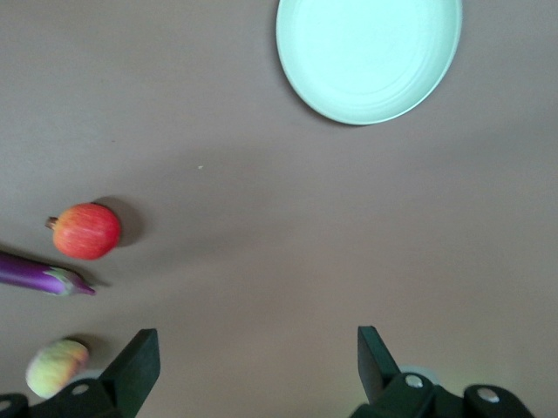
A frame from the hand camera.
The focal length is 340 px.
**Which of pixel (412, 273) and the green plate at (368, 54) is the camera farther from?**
The farther one is pixel (412, 273).

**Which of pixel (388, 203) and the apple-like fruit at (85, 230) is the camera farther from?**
The farther one is pixel (388, 203).

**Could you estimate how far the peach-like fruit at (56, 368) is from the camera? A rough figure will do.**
Estimated at 49 cm.

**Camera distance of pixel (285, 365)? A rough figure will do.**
Estimated at 58 cm.

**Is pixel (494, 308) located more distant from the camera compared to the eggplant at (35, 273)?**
yes

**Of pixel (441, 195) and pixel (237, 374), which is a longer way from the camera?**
The farther one is pixel (237, 374).

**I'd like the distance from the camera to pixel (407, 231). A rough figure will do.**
51 cm or so.

